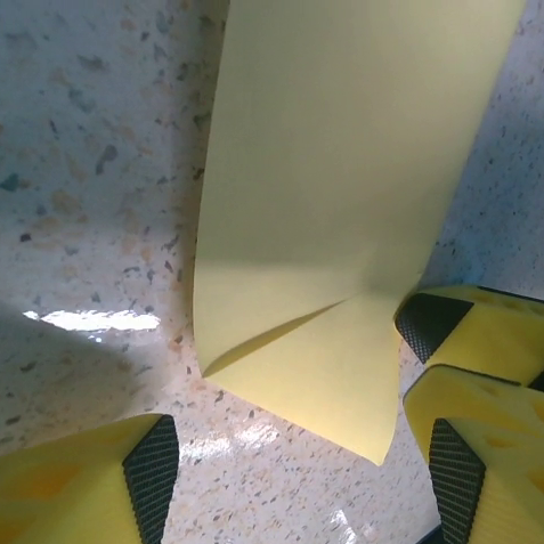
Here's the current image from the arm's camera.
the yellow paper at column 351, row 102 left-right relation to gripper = Right.
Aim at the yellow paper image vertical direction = Up.
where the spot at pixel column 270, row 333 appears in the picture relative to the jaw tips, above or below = Above.
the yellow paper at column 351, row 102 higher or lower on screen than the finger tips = Higher.
